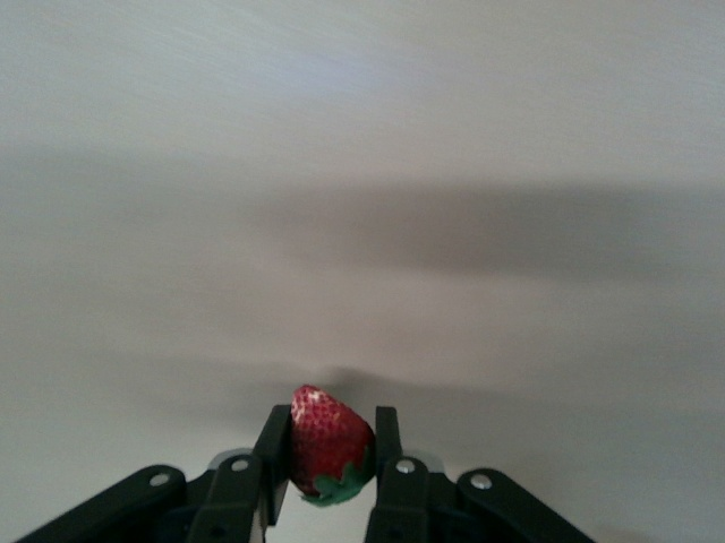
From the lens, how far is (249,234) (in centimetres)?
15.8

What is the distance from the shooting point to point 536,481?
0.590ft

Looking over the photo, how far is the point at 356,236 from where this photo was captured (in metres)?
0.15

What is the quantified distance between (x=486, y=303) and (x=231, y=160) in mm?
103

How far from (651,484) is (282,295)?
0.17 meters

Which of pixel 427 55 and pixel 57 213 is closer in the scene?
pixel 427 55

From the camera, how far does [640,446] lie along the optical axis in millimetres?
170

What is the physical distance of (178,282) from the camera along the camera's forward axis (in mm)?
167

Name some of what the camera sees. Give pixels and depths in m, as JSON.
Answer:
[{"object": "strawberry", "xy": [327, 442], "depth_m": 0.135}]

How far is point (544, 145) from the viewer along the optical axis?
140 millimetres

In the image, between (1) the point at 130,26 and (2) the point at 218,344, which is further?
(2) the point at 218,344

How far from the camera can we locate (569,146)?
0.14 metres

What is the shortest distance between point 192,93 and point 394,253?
87mm

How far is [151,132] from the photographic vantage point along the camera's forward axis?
15.0 centimetres

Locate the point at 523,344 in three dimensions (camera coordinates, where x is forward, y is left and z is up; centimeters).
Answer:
(16.2, -5.9, -2.6)

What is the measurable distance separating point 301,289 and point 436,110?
78 mm

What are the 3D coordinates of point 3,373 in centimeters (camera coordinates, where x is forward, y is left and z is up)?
(18.9, 15.7, -4.4)

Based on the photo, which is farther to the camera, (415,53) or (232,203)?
(232,203)
